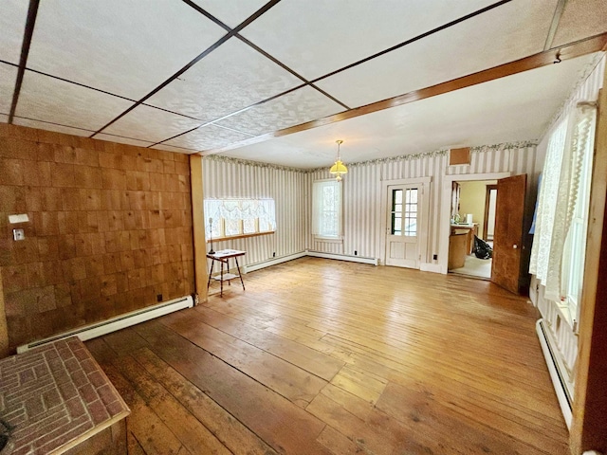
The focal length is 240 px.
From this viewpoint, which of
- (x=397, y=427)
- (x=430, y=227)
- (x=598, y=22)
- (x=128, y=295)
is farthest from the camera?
(x=430, y=227)

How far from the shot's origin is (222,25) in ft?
3.39

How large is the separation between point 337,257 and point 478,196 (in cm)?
574

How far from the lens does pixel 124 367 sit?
2.28 meters

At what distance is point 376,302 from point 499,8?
3.43 m

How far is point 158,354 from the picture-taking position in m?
2.47

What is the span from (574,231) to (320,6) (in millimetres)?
2629

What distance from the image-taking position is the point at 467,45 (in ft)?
3.95

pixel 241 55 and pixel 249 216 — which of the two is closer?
pixel 241 55

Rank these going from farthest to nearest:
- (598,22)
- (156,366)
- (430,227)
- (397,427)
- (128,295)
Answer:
1. (430,227)
2. (128,295)
3. (156,366)
4. (397,427)
5. (598,22)

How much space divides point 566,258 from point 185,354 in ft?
12.0

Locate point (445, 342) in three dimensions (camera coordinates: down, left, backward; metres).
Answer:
(1.27, -1.56, -2.59)

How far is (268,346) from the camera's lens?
2604mm

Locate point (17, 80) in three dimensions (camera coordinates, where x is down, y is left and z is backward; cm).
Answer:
(-91, 177, -146)

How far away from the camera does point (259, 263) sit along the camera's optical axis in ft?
18.9

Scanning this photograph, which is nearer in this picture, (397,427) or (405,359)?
(397,427)

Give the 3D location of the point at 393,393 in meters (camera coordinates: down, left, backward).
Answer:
(1.35, -0.73, -1.91)

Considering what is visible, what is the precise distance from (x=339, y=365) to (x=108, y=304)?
2854 mm

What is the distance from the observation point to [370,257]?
20.1 feet

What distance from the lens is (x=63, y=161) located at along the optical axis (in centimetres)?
256

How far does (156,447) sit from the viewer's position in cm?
151

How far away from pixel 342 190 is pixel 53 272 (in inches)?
221
